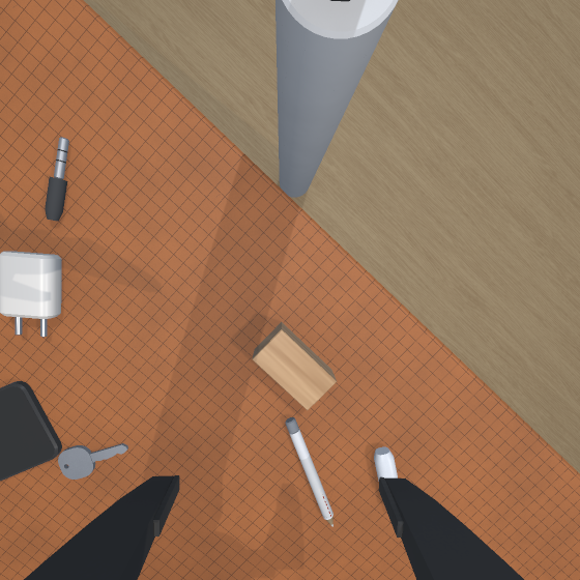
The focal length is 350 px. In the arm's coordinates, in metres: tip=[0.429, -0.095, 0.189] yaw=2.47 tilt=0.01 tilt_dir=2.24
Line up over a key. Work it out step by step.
Key: at (85, 459)
Where the gripper would land: (280, 358)
Offset right in the image ≈ -0.161 m
Offset up in the image ≈ -0.097 m
Image right, in the arm's axes = (cos(yaw), sin(yaw)) = (cos(2.47), sin(2.47)) = (-0.783, 0.622)
Image up, in the arm's axes = (-sin(yaw), cos(yaw)) = (-0.622, -0.783)
Move = offset right × image right + offset up × image up = -0.161 × (-0.783, 0.622) + (-0.097) × (-0.622, -0.783) = (0.186, -0.024) m
Target = tip + move = (0.429, -0.095) + (0.186, -0.024) = (0.615, -0.119) m
Length of the move = √(0.186² + (-0.024)²) = 0.188 m
Already lined up (within 0.02 m)? 0.188 ≥ 0.02, so no
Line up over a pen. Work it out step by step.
Pen: at (310, 469)
Where the gripper would land: (280, 358)
Offset right in the image ≈ 0.027 m
Offset up in the image ≈ -0.101 m
Image right, in the arm's axes = (cos(yaw), sin(yaw)) = (cos(2.47), sin(2.47)) = (-0.783, 0.622)
Image up, in the arm's axes = (-sin(yaw), cos(yaw)) = (-0.622, -0.783)
Move = offset right × image right + offset up × image up = 0.027 × (-0.783, 0.622) + (-0.101) × (-0.622, -0.783) = (0.042, 0.096) m
Target = tip + move = (0.429, -0.095) + (0.042, 0.096) = (0.471, 0.001) m
Length of the move = √(0.042² + 0.096²) = 0.105 m
Already lined up (within 0.02 m)? 0.105 ≥ 0.02, so no
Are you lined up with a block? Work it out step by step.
Block: at (294, 366)
Where the gripper would land: (280, 358)
Offset right in the image ≈ 0.011 m
Offset up in the image ≈ -0.005 m
Image right, in the arm's axes = (cos(yaw), sin(yaw)) = (cos(2.47), sin(2.47)) = (-0.783, 0.622)
Image up, in the arm's axes = (-sin(yaw), cos(yaw)) = (-0.622, -0.783)
Move = offset right × image right + offset up × image up = 0.011 × (-0.783, 0.622) + (-0.005) × (-0.622, -0.783) = (-0.006, 0.011) m
Target = tip + move = (0.429, -0.095) + (-0.006, 0.011) = (0.423, -0.084) m
Length of the move = √((-0.006)² + 0.011²) = 0.013 m
Lined up (within 0.02 m)? 0.013 < 0.02, so yes
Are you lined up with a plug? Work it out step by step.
Plug: at (384, 463)
Where the gripper would land: (280, 358)
Offset right in the image ≈ 0.088 m
Offset up in the image ≈ -0.093 m
Image right, in the arm's axes = (cos(yaw), sin(yaw)) = (cos(2.47), sin(2.47)) = (-0.783, 0.622)
Image up, in the arm's axes = (-sin(yaw), cos(yaw)) = (-0.622, -0.783)
Move = offset right × image right + offset up × image up = 0.088 × (-0.783, 0.622) + (-0.093) × (-0.622, -0.783) = (-0.011, 0.128) m
Target = tip + move = (0.429, -0.095) + (-0.011, 0.128) = (0.418, 0.033) m
Length of the move = √((-0.011)² + 0.128²) = 0.128 m
Lined up (within 0.02 m)? 0.128 ≥ 0.02, so no
